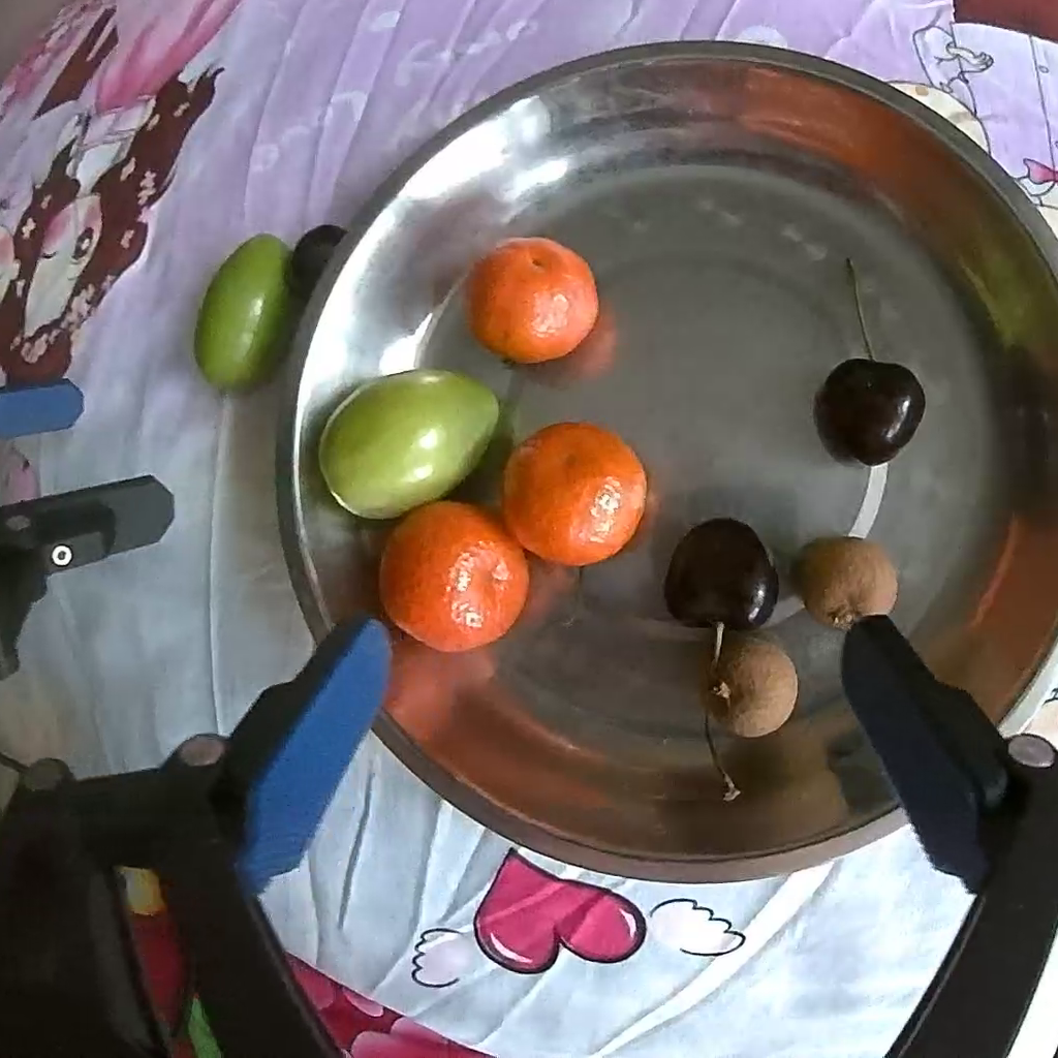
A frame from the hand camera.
**Question:** Looking at this image, is the green mango placed to the right or the left of the round steel basin at (805, 129)?
**Answer:** left

**Question:** Toward the round steel basin at (805, 129) in the image: is the green mango moved up or down?
**Answer:** up

**Question:** Does the green mango measure over 8 centimetres across?
**Answer:** No.

